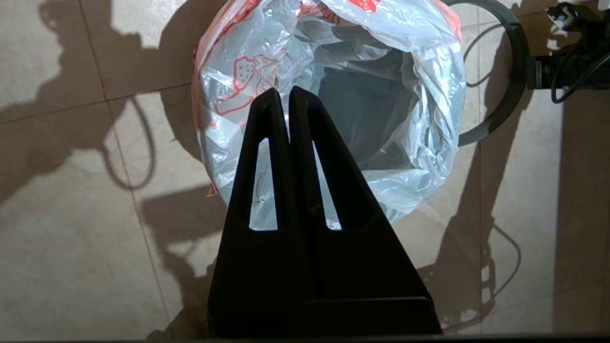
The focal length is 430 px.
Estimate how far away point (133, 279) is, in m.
0.710
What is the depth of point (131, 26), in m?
0.615
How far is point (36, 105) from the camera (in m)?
0.621
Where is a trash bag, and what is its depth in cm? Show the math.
Pixel: (335, 29)
Edge pixels: (194, 68), (463, 100)
Span in the image = √((463 - 194)² + (100 - 68)²) = 271 px
Real span ≈ 24.6 cm
Depth = focal length · real span / span in the image = 430 · 24.6 / 271 = 39.0 cm
